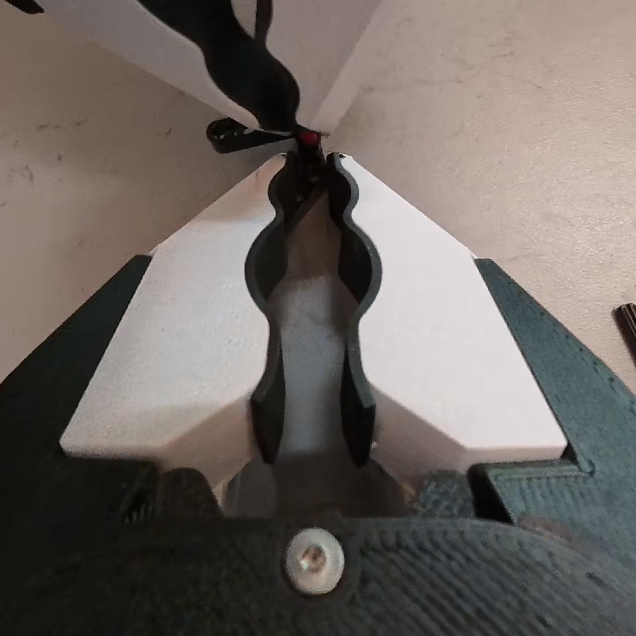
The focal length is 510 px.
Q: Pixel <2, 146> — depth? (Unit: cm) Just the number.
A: 18.1
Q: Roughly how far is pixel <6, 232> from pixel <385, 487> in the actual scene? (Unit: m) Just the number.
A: 0.150
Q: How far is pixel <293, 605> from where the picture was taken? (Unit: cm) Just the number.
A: 5.4
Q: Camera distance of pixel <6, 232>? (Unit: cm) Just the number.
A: 17.7
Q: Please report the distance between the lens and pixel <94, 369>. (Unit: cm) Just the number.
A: 7.6
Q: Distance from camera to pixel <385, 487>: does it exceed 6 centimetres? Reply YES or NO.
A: YES
